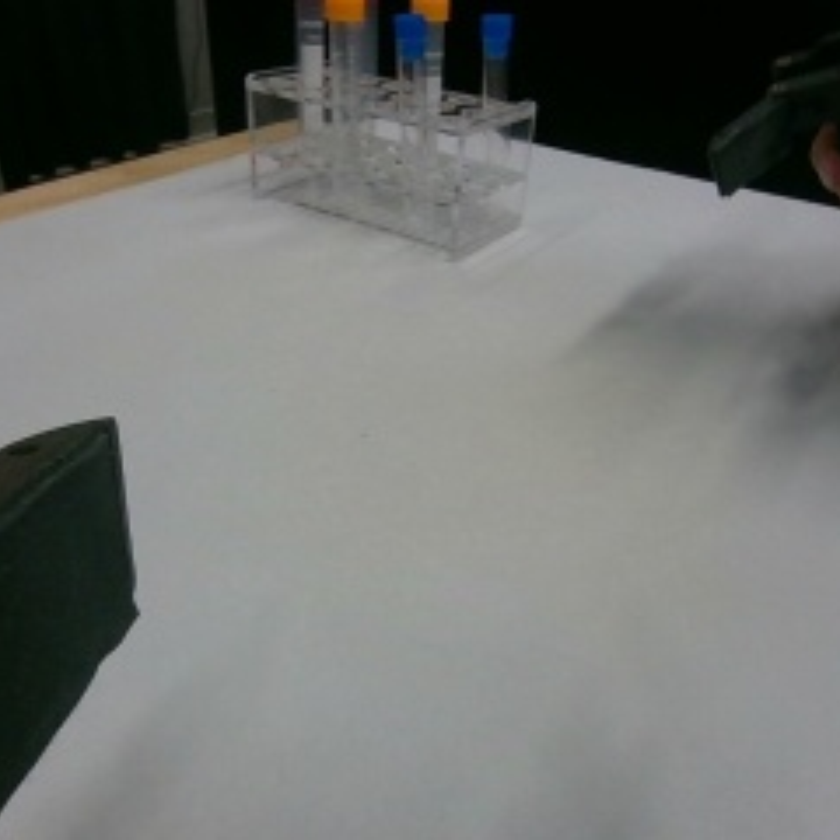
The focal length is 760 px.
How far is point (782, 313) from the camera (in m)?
0.394
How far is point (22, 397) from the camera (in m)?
0.291
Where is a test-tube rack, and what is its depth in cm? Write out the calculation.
Location: (362, 173)
Endpoints: (254, 140), (523, 185)
Size in the image = sqrt((523 - 254)**2 + (185 - 140)**2) = 273 px
True size ~ 17.4 cm
Distance = focal length * true size / size in the image = 760 * 17.4 / 273 = 48.4 cm
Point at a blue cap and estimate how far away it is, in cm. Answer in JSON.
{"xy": [498, 43], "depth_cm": 43.2}
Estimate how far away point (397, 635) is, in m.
0.208
